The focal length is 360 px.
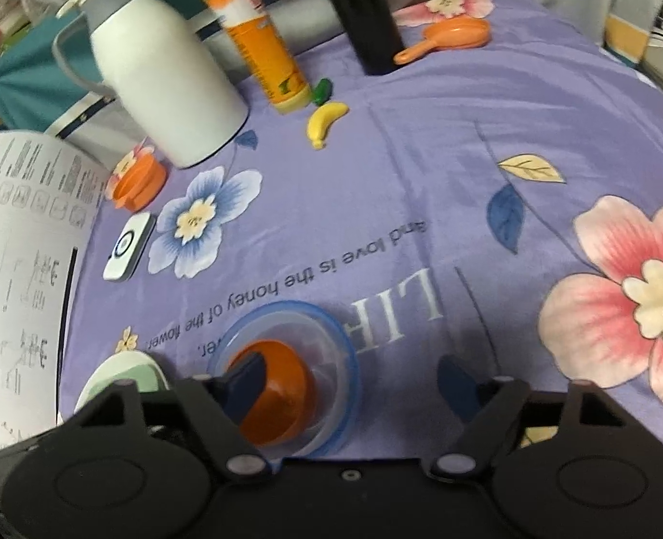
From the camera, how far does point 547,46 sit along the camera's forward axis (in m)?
0.309

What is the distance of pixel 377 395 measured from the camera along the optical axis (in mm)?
203

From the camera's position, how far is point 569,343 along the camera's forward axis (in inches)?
6.54

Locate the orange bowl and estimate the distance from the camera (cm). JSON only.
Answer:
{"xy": [287, 388], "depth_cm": 18.3}

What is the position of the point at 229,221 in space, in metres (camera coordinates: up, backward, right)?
(0.050, -0.359, -0.106)

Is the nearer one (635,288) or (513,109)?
(635,288)

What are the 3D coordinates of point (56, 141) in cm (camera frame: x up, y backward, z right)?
(24.7, -50.9, -53.9)

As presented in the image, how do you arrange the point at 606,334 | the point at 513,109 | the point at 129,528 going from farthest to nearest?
the point at 513,109 → the point at 606,334 → the point at 129,528

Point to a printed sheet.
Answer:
(3, 268)

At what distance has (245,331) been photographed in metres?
0.220

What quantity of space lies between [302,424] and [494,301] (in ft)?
0.435

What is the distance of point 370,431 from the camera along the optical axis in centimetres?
19.3

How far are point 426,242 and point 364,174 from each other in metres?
0.100

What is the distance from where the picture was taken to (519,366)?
17.4 cm

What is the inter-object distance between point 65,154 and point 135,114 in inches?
10.91

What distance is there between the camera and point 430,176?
276mm

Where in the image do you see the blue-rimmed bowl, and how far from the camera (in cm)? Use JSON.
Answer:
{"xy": [336, 335], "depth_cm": 19.5}

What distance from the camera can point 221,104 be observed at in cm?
43.7

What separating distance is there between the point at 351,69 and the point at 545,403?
48.0cm

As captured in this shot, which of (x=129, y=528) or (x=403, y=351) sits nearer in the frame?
(x=129, y=528)
